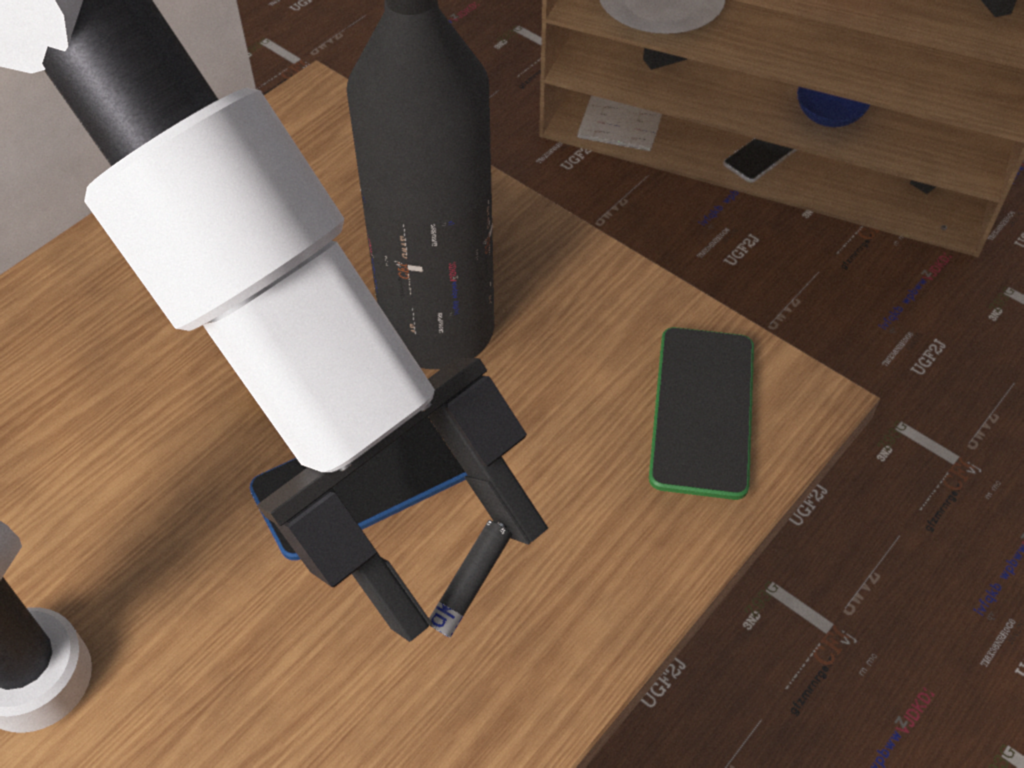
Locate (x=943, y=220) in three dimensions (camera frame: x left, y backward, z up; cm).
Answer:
(-77.8, -214.7, 29.5)

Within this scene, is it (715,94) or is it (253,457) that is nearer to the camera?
(253,457)

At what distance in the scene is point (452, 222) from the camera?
774 millimetres

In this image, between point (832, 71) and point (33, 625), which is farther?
point (832, 71)

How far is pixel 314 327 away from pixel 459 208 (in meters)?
0.395

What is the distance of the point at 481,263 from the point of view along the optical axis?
0.828 m

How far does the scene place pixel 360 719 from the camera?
735 mm

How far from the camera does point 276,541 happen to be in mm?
801

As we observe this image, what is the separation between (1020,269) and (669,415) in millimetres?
1469

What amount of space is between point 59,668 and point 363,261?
39.4cm

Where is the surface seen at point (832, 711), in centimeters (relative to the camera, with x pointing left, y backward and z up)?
(-43.4, -161.4, -44.4)

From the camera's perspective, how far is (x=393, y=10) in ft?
2.216

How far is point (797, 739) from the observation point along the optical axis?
1591 mm

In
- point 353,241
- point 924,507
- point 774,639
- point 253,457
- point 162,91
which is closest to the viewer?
point 162,91

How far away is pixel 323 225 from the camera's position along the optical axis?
1.260 ft

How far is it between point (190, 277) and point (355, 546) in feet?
0.344

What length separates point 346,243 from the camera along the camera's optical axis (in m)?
0.971
